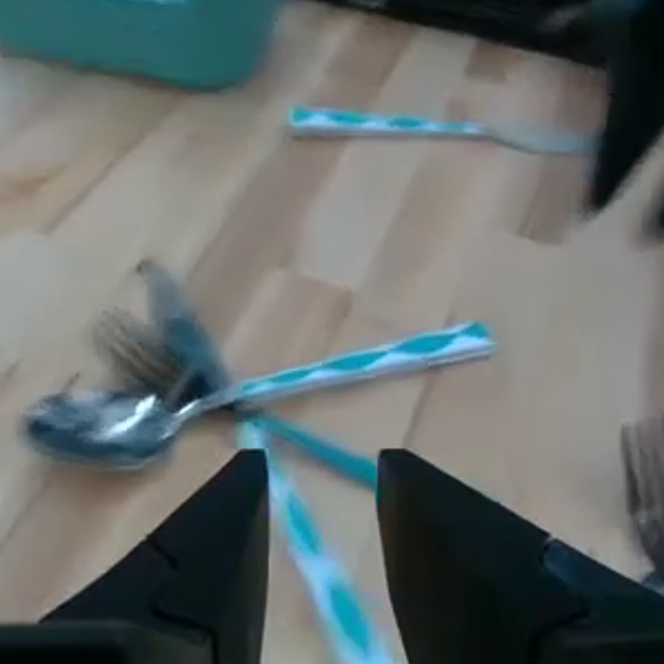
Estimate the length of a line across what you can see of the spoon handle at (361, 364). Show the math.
Actual size ≈ 12.9 cm
Edge pixels: (210, 398), (489, 336)
Size in pixels = √((489 - 210)² + (398 - 336)²) = 286 px
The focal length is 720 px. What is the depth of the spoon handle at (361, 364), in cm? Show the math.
Distance = focal length × actual size / size in pixels = 720 × 12.9 / 286 = 32.5 cm
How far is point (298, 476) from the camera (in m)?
0.278
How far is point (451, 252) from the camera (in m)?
0.366
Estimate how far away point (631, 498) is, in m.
0.279
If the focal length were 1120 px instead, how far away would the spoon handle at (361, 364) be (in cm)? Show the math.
Distance = focal length × actual size / size in pixels = 1120 × 12.9 / 286 = 50.5 cm
